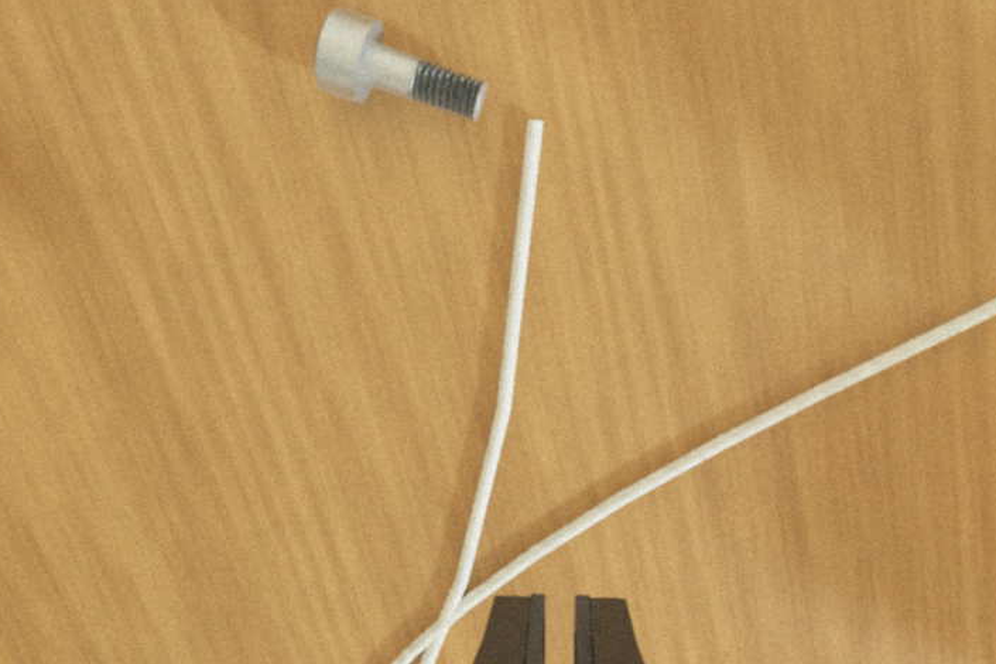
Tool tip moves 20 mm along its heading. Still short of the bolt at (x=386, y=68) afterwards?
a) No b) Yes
b) Yes
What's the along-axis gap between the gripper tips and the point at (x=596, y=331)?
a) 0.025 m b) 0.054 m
b) 0.054 m
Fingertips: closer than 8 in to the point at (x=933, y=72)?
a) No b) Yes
b) Yes
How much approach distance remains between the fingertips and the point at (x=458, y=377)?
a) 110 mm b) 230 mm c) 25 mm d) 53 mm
d) 53 mm
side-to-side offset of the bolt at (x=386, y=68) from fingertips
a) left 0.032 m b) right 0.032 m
a) left 0.032 m
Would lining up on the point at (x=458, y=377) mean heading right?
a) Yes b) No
b) No
